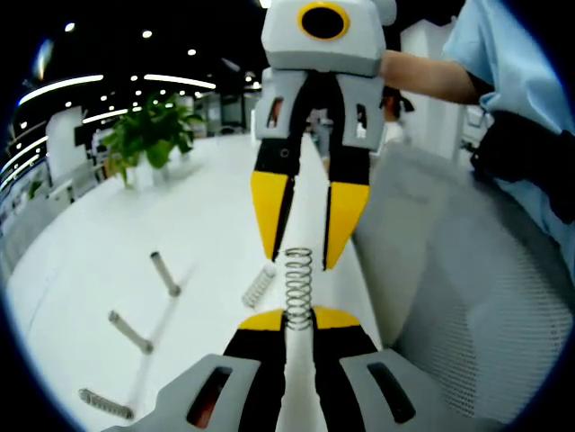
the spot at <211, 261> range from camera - 9.1 inches
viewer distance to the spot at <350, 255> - 9.5 inches
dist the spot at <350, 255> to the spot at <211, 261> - 7.2 inches
